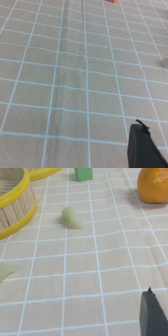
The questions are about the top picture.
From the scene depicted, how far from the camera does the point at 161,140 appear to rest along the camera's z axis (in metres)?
0.27

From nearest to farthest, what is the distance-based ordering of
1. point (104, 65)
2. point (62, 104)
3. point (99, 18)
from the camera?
1. point (62, 104)
2. point (104, 65)
3. point (99, 18)

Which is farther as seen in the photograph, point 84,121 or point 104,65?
point 104,65

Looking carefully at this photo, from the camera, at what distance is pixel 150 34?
19.40 inches

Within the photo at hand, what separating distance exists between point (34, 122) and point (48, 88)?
61 millimetres

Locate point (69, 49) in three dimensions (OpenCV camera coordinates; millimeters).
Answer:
(-26, -60, 374)

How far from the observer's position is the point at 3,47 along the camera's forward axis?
33.6 centimetres

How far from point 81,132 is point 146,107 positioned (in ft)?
0.37

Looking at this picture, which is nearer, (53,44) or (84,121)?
(84,121)

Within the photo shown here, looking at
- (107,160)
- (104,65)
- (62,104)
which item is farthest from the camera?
(104,65)

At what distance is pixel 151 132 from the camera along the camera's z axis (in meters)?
0.28

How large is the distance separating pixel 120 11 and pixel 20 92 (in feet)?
1.27

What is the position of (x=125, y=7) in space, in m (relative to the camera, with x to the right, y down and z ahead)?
(0.112, -0.205, 0.576)

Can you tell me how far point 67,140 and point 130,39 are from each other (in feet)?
0.96

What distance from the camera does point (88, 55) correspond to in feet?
1.23

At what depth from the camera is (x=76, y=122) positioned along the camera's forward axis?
0.26 metres

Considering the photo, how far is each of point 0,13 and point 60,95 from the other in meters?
0.24

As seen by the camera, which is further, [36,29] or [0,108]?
[36,29]

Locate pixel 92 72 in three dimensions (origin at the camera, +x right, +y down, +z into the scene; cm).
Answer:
(1.4, -1.8, 34.2)

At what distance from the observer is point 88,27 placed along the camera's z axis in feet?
1.48

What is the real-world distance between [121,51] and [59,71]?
144 millimetres

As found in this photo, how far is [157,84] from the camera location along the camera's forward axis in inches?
14.05

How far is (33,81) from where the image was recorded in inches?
11.71
